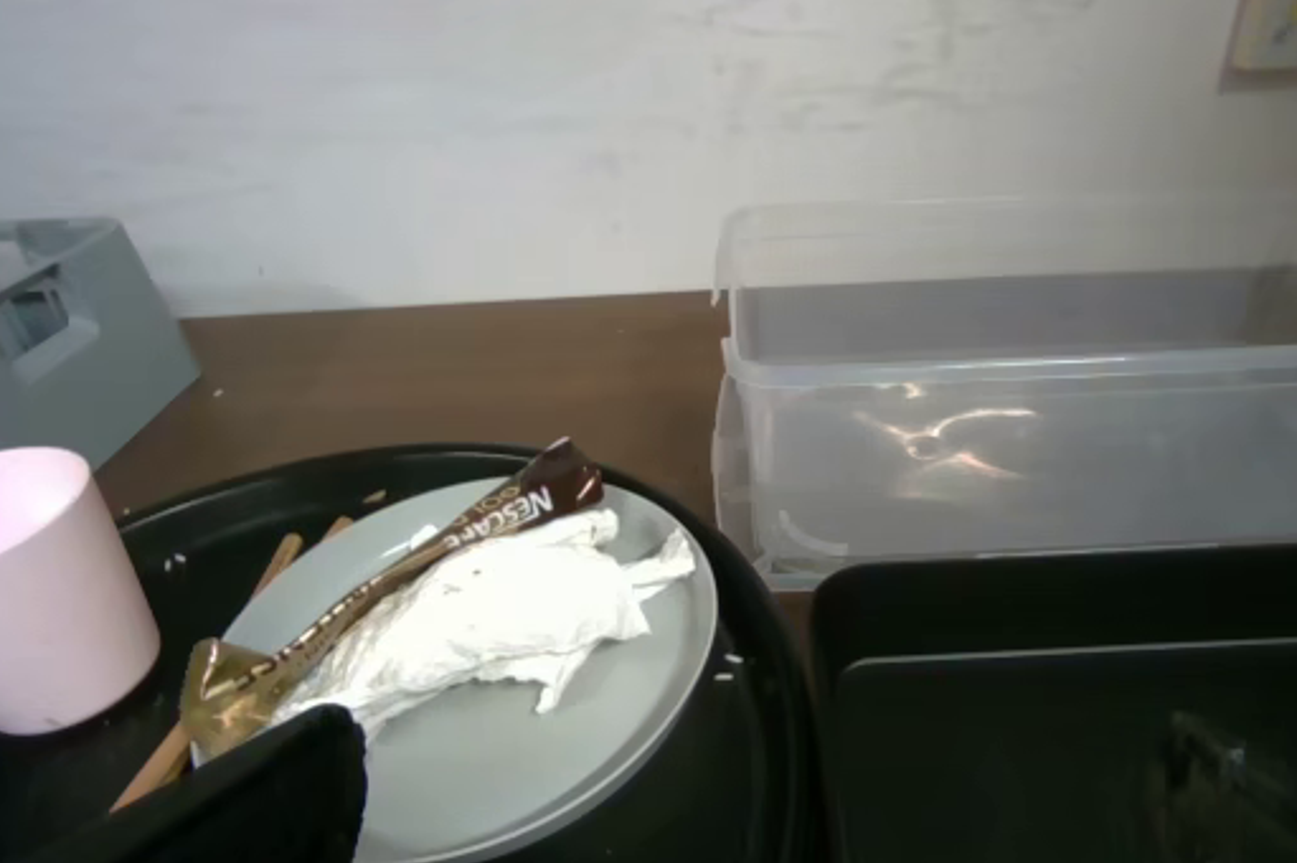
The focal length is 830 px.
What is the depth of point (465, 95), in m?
0.54
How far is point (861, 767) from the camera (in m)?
0.28
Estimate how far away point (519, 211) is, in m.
0.58
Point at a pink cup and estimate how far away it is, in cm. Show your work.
Position in the image: (52, 625)
Edges: (53, 450), (53, 727)
Size in the image = 727 - 450 = 277 px
True size ≈ 9.9 cm
Depth = focal length * true size / size in the image = 830 * 9.9 / 277 = 29.7 cm
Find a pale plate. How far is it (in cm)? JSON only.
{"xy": [491, 772], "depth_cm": 27.7}
